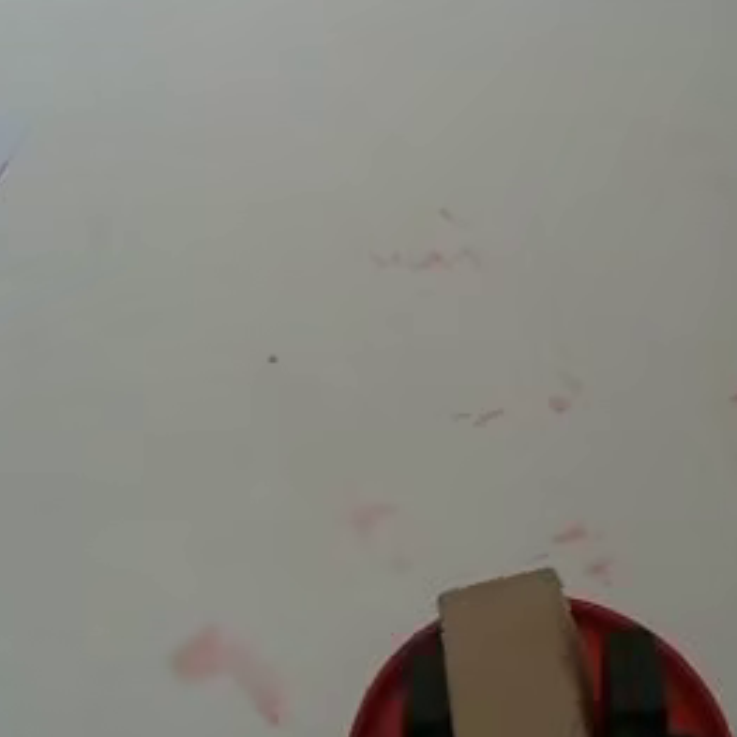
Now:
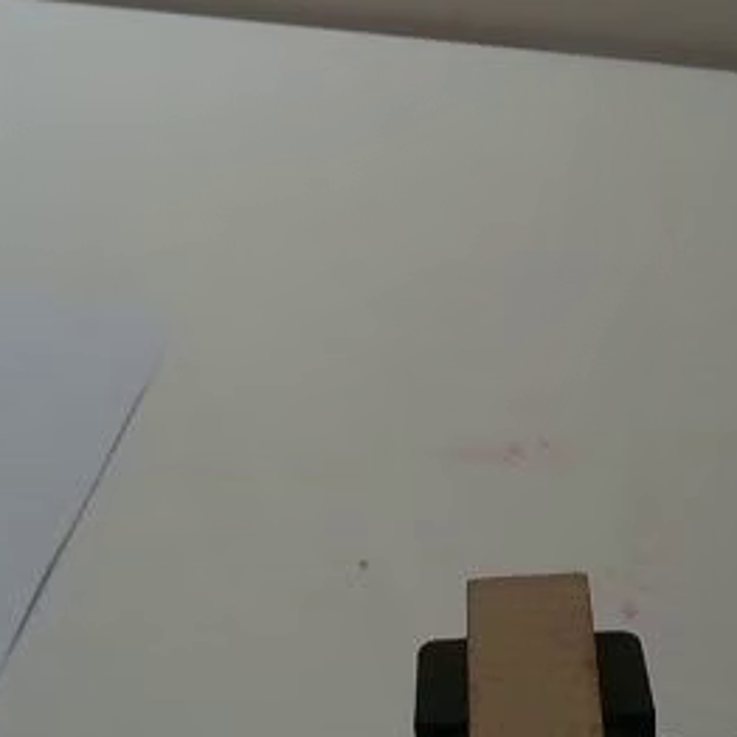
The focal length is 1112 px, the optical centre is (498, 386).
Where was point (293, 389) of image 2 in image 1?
[189, 193]
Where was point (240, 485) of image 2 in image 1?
[127, 280]
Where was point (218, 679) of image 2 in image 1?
[97, 466]
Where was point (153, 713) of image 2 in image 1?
[20, 498]
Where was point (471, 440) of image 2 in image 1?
[383, 245]
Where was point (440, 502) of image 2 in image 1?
[350, 302]
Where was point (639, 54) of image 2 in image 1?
out of view
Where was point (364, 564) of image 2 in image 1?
[265, 358]
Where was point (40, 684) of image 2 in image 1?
out of view
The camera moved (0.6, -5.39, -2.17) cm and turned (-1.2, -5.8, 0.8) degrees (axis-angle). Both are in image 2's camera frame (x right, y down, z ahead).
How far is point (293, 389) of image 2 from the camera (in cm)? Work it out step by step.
Same point in image 1: (189, 193)
Lens distortion: small
Without the rotation = (189, 193) rotated by (1.2, 5.8, -0.8) degrees = (304, 177)
Shift in y = 177 - 389 = -212 px
Pixels from centre = 177 - 386 = -209 px
Depth = (focal length × move down - pixels from centre × move ahead) / shift = (1112 × (-5.39) - (-209) × (-2.17)) / (-212) = (-5993.68 - 453.53) / (-212) = -6447.21 / (-212) = 30.4 cm
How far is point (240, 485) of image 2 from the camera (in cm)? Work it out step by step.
Same point in image 1: (127, 280)
Lens distortion: small
Without the rotation = (127, 280) rotated by (1.2, 5.8, -0.8) degrees = (246, 264)
Shift in y = 264 - 485 = -221 px
Pixels from centre = 264 - 386 = -122 px
Depth = (focal length × move down - pixels from centre × move ahead) / shift = (1112 × (-5.39) - (-122) × (-2.17)) / (-221) = (-5993.68 - 264.74) / (-221) = -6258.42 / (-221) = 28.3 cm
